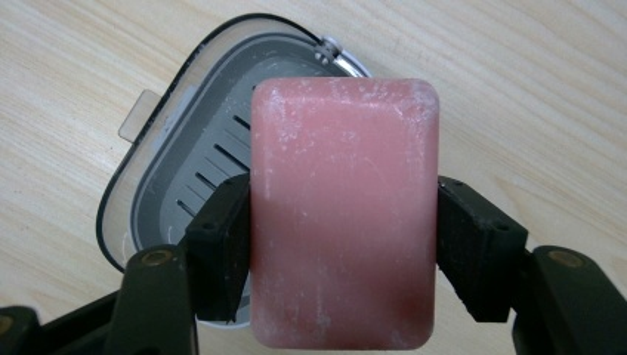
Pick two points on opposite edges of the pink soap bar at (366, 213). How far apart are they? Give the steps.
Physical size: about 4.8 cm
Edge pixels: (253, 213), (435, 213)
Size in the image = 435 - 253 = 182 px
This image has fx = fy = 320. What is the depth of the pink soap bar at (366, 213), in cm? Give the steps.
Depth = focal length * physical size / size in the image = 320 * 4.8 / 182 = 8.4 cm
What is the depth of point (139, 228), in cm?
14.5
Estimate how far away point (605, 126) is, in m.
0.180
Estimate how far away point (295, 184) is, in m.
0.083
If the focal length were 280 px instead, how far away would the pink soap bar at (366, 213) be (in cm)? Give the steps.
Depth = focal length * physical size / size in the image = 280 * 4.8 / 182 = 7.4 cm
